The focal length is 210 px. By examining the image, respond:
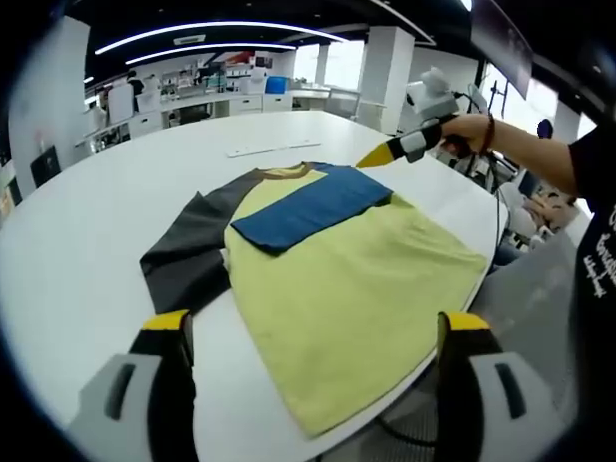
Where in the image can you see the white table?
(83,251)

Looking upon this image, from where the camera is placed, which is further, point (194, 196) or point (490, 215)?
point (490, 215)

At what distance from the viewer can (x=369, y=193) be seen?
1.321 feet

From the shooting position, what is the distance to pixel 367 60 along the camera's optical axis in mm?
3404

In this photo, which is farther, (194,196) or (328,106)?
(328,106)

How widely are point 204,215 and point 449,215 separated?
19.31 inches

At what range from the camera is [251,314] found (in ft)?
0.669

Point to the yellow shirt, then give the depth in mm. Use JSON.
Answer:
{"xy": [353, 291], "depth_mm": 236}

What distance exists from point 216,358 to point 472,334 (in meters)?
0.203

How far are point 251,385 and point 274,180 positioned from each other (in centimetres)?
36.2

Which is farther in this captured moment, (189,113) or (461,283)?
(189,113)

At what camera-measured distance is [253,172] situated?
0.430m

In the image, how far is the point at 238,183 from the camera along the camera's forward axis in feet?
1.305

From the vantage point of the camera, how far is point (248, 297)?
0.218m

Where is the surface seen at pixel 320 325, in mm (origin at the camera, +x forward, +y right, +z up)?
(201, 12, -97)

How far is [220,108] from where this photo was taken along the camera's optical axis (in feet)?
7.316

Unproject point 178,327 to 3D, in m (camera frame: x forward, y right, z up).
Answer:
(0.082, -0.064, -0.048)

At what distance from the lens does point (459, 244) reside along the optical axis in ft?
1.035

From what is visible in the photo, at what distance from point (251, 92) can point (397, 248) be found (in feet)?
8.496
